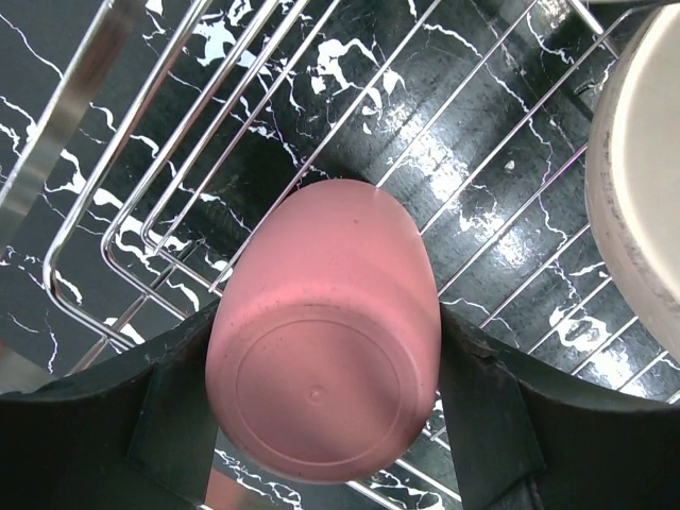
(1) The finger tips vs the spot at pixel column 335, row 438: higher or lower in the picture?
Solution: higher
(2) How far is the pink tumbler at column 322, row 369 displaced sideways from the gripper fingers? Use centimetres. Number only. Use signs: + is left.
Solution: +0.2
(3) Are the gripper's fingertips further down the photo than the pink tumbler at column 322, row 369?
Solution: no
